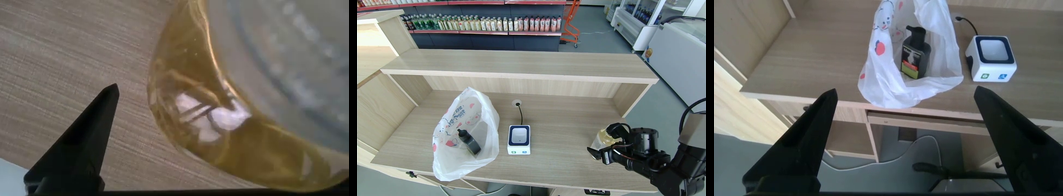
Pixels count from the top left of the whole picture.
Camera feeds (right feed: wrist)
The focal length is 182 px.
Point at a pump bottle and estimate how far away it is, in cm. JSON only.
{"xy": [913, 51], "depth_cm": 41.7}
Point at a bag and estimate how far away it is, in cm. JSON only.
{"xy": [888, 82], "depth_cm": 36.6}
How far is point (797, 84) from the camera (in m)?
0.477
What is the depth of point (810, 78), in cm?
48.9
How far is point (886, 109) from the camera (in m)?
0.492
